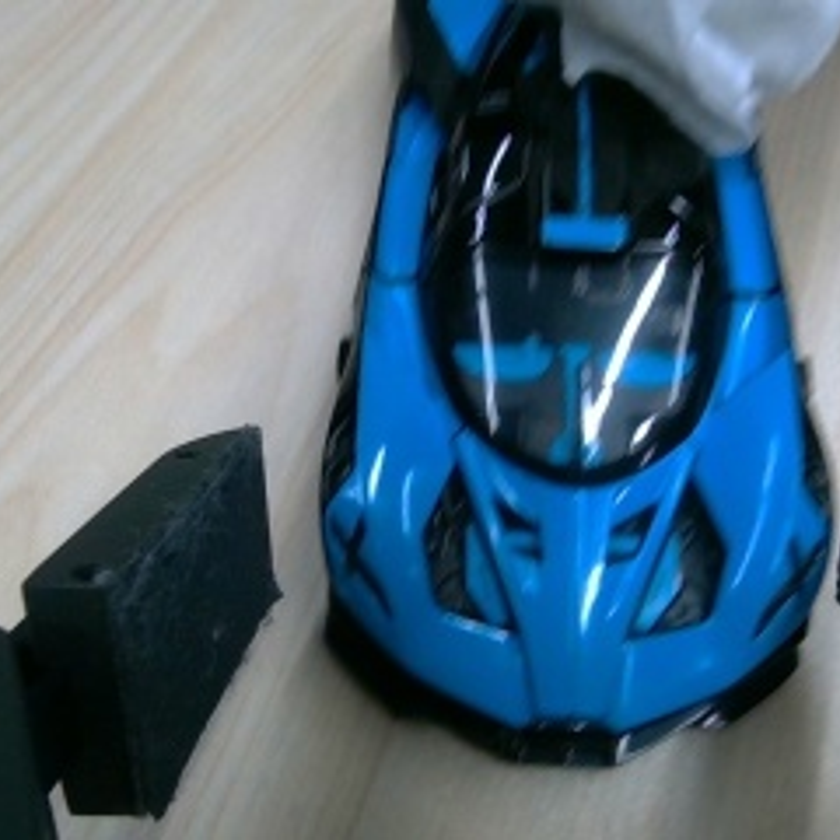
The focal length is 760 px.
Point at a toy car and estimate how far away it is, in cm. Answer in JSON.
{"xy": [575, 505], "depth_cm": 10.0}
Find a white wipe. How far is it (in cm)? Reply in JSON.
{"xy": [715, 54], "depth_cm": 10.3}
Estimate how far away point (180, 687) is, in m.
0.07
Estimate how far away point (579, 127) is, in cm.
10.1
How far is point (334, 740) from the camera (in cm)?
10.7
